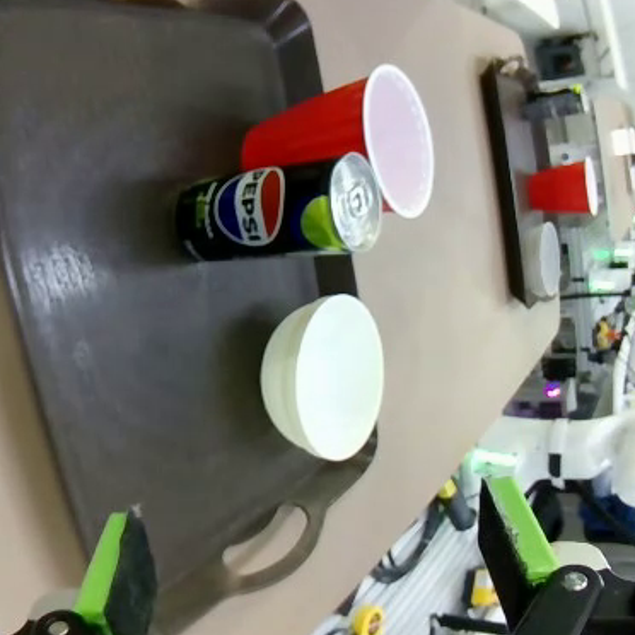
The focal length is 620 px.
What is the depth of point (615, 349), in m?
2.33
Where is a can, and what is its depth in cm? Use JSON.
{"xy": [279, 209], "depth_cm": 31.2}
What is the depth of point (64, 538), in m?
0.29
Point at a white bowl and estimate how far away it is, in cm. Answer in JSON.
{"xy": [321, 376], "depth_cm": 39.5}
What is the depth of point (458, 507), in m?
1.00
